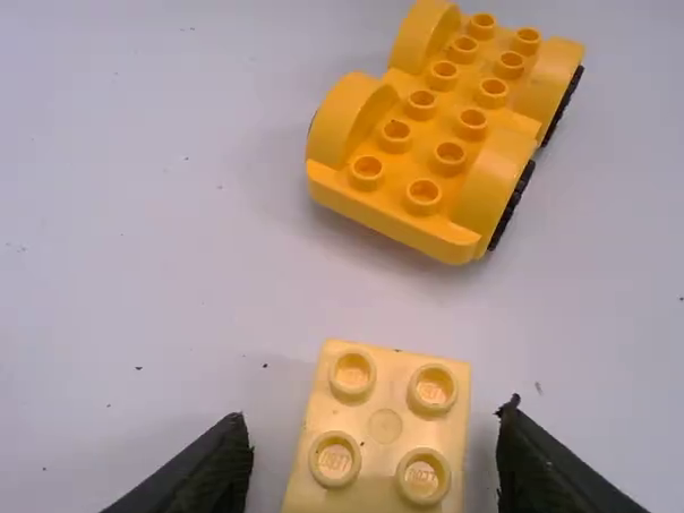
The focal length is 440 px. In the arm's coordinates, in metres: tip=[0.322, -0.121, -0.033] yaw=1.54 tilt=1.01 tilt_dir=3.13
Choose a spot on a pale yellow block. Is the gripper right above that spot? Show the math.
Pale yellow block: pixel (386, 425)
Where the gripper would land: (374, 436)
Error right in the image ≈ 0.003 m
Error up in the image ≈ -0.001 m
Image right, in the arm's axes = (cos(yaw), sin(yaw)) = (cos(1.54), sin(1.54)) = (0.031, 1.000)
Image up, in the arm's axes = (-sin(yaw), cos(yaw)) = (-1.000, 0.031)
Move = error right · image right + error up · image up = 0.003 · (0.031, 1.000) + (-0.001) · (-1.000, 0.031) = (0.001, 0.003) m
New position = tip + move = (0.322, -0.121) + (0.001, 0.003) = (0.323, -0.118) m
Length of the move = √(0.001² + 0.003²) = 0.003 m
Lined up (within 0.02 m)? 0.003 < 0.02, so yes
